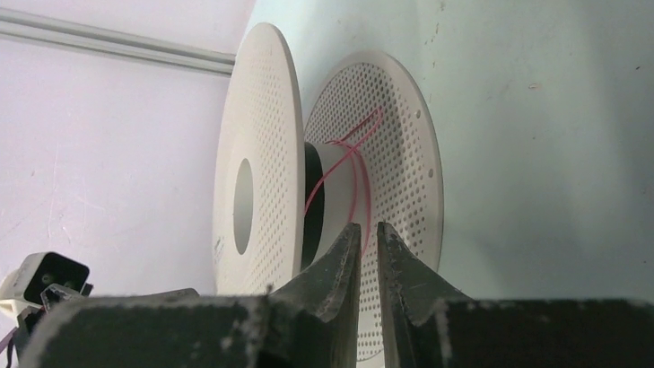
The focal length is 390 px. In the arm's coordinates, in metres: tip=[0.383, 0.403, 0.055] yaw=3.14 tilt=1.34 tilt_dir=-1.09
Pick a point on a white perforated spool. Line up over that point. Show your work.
White perforated spool: at (368, 83)
Spot straight below the gripper: (368, 232)
Error right in the image ≈ -0.063 m
Error up in the image ≈ 0.093 m
Image right, in the arm's axes = (cos(yaw), sin(yaw)) = (cos(3.14), sin(3.14)) = (-1.000, 0.002)
Image up, in the arm's axes = (-sin(yaw), cos(yaw)) = (-0.002, -1.000)
Move = error right * image right + error up * image up = -0.063 * (-1.000, 0.002) + 0.093 * (-0.002, -1.000) = (0.063, -0.093) m
New position = tip + move = (0.383, 0.403) + (0.063, -0.093) = (0.446, 0.310) m
Length of the move = sqrt(0.063^2 + (-0.093)^2) = 0.112 m
Already lined up (within 0.02 m)? 0.112 >= 0.02, so no
